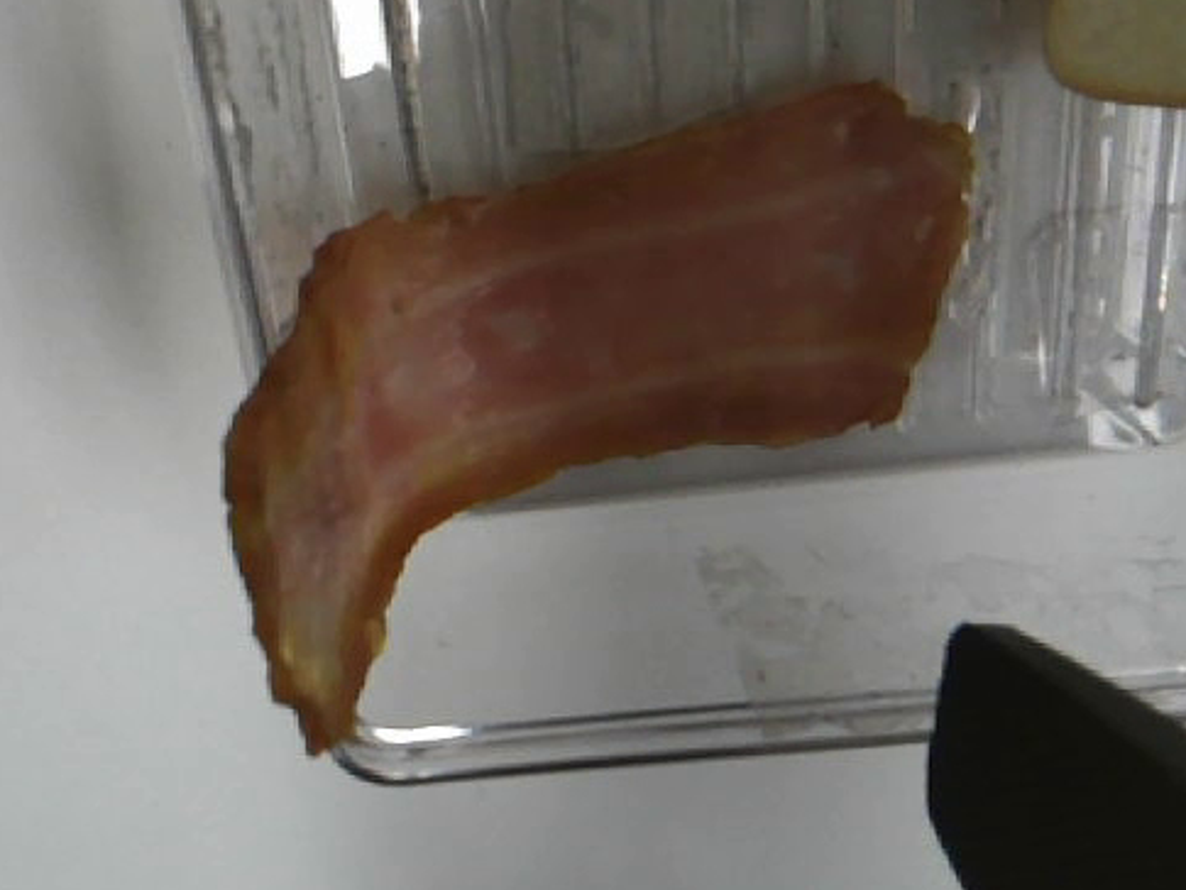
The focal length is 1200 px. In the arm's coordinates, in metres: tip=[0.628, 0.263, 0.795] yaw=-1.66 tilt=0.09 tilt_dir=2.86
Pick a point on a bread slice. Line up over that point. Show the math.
Bread slice: pixel (1140, 33)
Spot straight below the gripper: (449, 482)
Error right in the image ≈ 0.075 m
Error up in the image ≈ 0.061 m
Image right, in the arm's axes = (cos(yaw), sin(yaw)) = (cos(-1.66), sin(-1.66)) = (-0.089, -0.996)
Image up, in the arm's axes = (-sin(yaw), cos(yaw)) = (0.996, -0.089)
Move = error right · image right + error up · image up = 0.075 · (-0.089, -0.996) + 0.061 · (0.996, -0.089) = (0.054, -0.080) m
Goal = tip + move = (0.628, 0.263) + (0.054, -0.080) = (0.682, 0.183) m
Length of the move = √(0.054² + (-0.080)²) = 0.097 m
Lined up already (within 0.02 m)? 0.097 ≥ 0.02, so no
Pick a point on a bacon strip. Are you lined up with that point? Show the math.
Bacon strip: pixel (727, 282)
Spot straight below the gripper: (449, 482)
Error right in the image ≈ 0.037 m
Error up in the image ≈ 0.026 m
Image right, in the arm's axes = (cos(yaw), sin(yaw)) = (cos(-1.66), sin(-1.66)) = (-0.089, -0.996)
Image up, in the arm's axes = (-sin(yaw), cos(yaw)) = (0.996, -0.089)
Move = error right · image right + error up · image up = 0.037 · (-0.089, -0.996) + 0.026 · (0.996, -0.089) = (0.023, -0.039) m
Goal = tip + move = (0.628, 0.263) + (0.023, -0.039) = (0.651, 0.224) m
Length of the move = √(0.023² + (-0.039)²) = 0.045 m
Lined up (within 0.02 m)? 0.045 ≥ 0.02, so no
